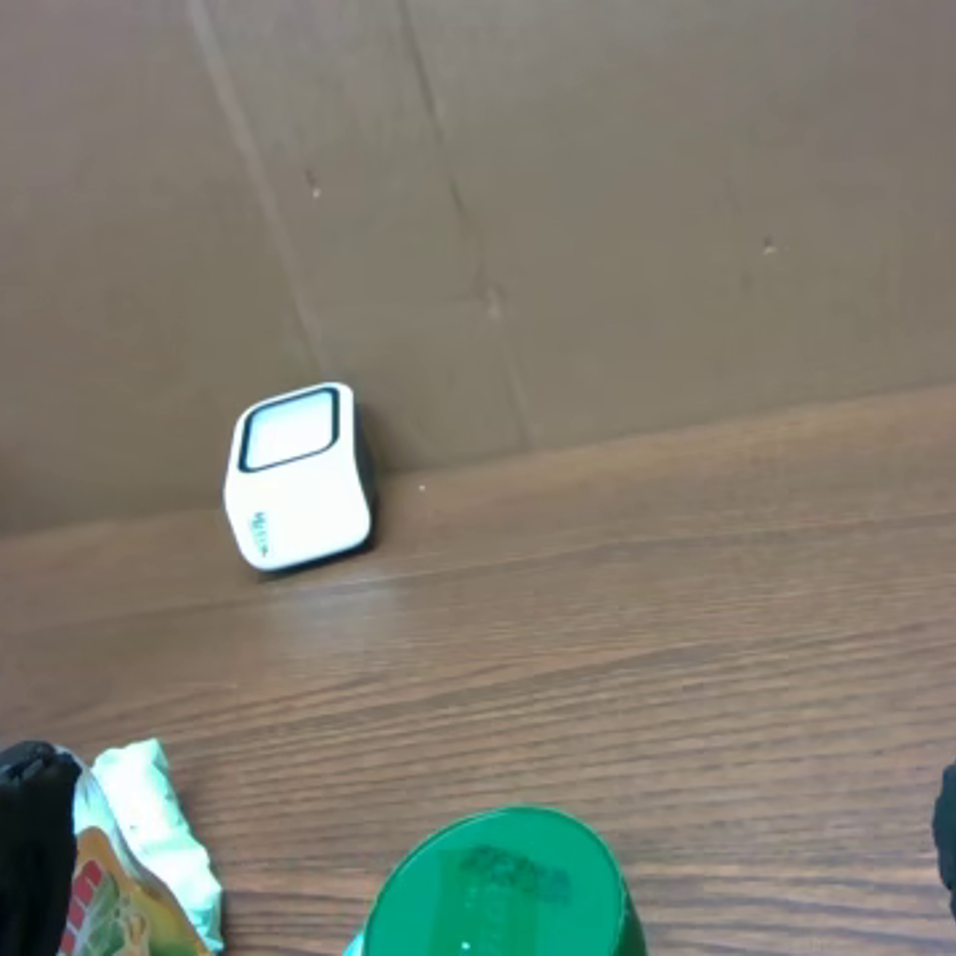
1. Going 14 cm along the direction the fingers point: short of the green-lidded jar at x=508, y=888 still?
No.
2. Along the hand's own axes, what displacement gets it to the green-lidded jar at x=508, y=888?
Left 0.5 cm, down 10.8 cm, forward 7.7 cm.
